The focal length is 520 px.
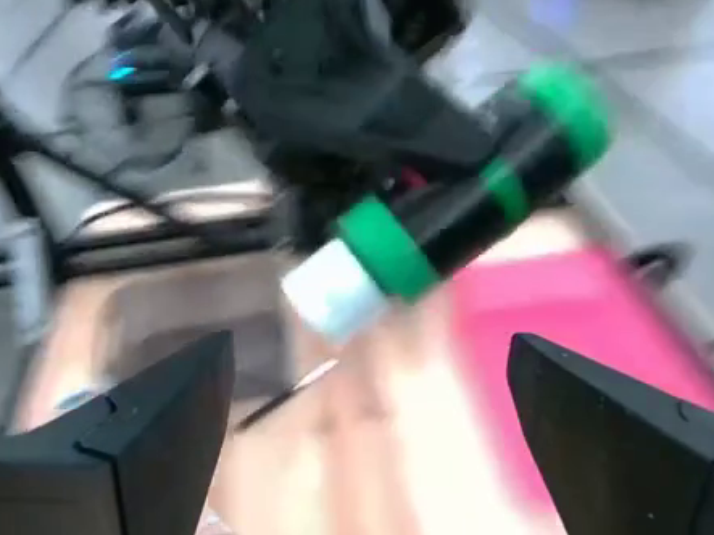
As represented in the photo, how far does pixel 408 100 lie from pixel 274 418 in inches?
17.93

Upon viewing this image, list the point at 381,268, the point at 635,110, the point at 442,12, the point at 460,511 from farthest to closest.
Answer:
the point at 635,110 → the point at 460,511 → the point at 442,12 → the point at 381,268

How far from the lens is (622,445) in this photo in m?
0.075

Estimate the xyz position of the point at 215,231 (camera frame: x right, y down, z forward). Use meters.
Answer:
(-0.196, -0.050, 0.712)

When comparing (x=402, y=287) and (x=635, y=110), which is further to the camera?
(x=635, y=110)

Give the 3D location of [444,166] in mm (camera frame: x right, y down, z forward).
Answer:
(24, -28, 146)

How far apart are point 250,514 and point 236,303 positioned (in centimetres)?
27.0

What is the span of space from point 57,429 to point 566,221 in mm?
785

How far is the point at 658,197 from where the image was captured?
226.1cm

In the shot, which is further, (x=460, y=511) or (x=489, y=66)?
(x=489, y=66)

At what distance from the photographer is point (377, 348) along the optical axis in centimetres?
60.8

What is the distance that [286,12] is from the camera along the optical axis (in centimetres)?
15.9

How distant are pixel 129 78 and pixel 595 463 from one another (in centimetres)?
122.9

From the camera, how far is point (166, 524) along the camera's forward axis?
7.3cm

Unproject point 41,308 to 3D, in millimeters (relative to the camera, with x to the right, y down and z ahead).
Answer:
(-406, 53, 646)

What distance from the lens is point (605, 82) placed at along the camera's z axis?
10.298 feet

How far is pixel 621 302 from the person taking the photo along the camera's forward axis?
1.981 feet

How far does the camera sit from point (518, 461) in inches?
19.84

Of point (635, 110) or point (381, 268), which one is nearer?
point (381, 268)

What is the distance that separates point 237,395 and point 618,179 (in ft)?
7.466

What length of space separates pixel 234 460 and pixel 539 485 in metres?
0.287

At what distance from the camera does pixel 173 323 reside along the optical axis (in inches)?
25.35

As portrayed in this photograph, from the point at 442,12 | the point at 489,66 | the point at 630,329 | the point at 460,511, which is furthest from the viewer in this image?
the point at 489,66
